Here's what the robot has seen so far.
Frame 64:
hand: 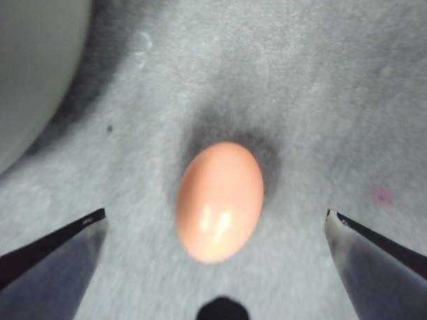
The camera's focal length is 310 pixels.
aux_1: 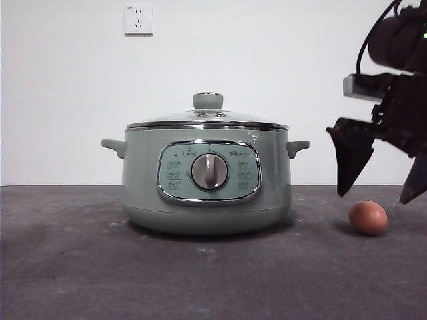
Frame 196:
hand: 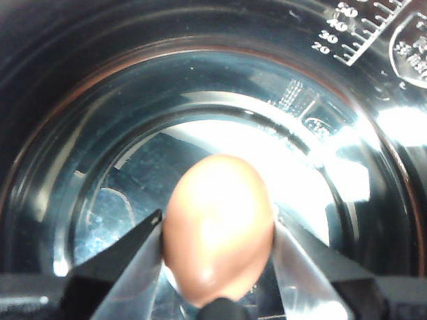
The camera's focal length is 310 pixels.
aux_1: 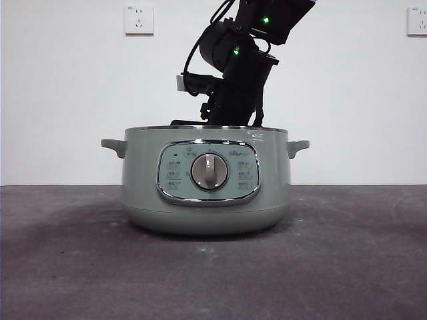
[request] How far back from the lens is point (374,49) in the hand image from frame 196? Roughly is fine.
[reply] Approx. 11 cm.
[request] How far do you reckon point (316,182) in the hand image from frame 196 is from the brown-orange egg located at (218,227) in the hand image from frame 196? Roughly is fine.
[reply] Approx. 8 cm.
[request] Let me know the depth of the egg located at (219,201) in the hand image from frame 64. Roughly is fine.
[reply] Approx. 15 cm.
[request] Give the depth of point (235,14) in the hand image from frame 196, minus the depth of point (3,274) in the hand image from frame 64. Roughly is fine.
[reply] 5 cm.
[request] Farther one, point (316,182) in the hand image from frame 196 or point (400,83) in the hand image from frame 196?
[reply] Point (316,182) in the hand image from frame 196.
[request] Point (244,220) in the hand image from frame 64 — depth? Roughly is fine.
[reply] Approx. 15 cm.
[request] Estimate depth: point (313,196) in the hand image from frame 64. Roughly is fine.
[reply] Approx. 17 cm.
